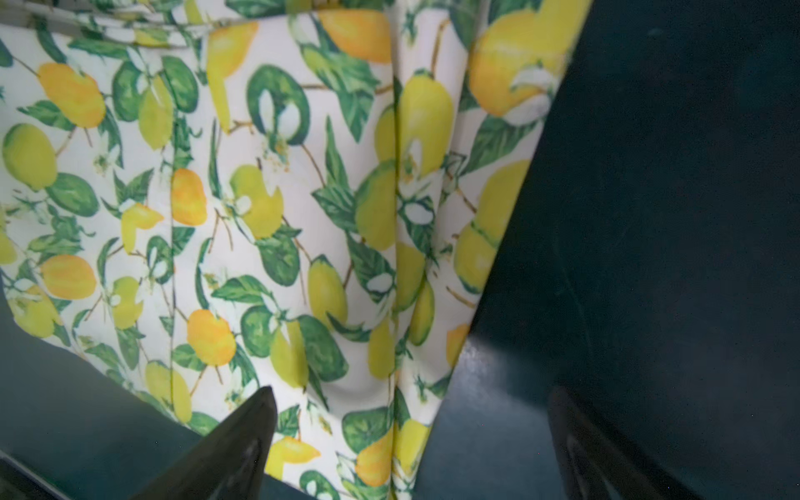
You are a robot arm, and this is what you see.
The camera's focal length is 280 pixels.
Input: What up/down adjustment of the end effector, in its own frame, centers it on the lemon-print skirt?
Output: 6.8 cm up
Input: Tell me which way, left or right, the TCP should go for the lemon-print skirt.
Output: left
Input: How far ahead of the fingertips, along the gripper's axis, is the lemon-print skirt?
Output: 2.9 cm
